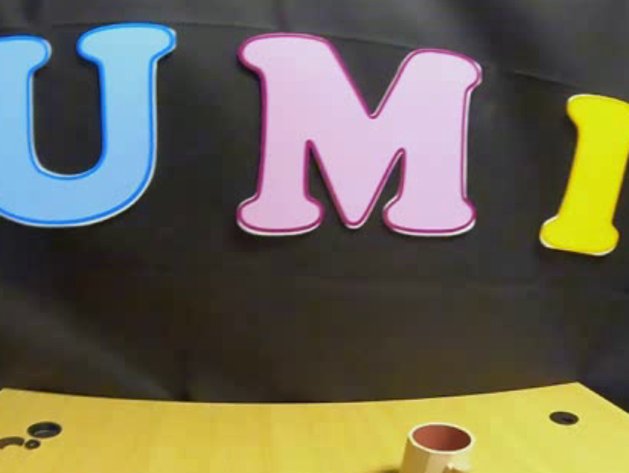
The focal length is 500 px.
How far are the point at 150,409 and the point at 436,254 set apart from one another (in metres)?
0.524

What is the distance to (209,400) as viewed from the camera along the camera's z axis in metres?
0.729

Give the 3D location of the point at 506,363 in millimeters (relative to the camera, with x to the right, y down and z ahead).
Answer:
(346, 241, 786)

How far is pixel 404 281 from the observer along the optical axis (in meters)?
0.732

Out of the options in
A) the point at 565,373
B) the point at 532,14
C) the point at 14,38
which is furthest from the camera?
the point at 565,373

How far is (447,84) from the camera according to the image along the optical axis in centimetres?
68.9

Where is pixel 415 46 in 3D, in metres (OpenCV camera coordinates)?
(0.161, -0.320, 0.673)

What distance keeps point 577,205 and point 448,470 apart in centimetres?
55.2

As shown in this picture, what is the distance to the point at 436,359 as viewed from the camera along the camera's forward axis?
2.501 feet

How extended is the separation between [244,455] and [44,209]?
1.532 feet

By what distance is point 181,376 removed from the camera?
0.698 metres

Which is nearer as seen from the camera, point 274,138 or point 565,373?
point 274,138

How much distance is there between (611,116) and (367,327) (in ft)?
2.012

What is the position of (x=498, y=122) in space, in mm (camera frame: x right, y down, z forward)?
(296, -204, 718)

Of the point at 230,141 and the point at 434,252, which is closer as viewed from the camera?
the point at 230,141

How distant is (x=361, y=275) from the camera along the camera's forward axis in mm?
718

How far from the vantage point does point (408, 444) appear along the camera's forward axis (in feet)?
1.646

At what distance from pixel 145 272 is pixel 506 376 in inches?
25.19

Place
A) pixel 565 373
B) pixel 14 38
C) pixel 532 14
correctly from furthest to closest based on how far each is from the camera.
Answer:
pixel 565 373
pixel 532 14
pixel 14 38

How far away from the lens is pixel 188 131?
2.052 ft

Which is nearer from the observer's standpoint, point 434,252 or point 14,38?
point 14,38

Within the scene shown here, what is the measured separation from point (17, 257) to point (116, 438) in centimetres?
33.0

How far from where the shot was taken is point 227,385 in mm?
719
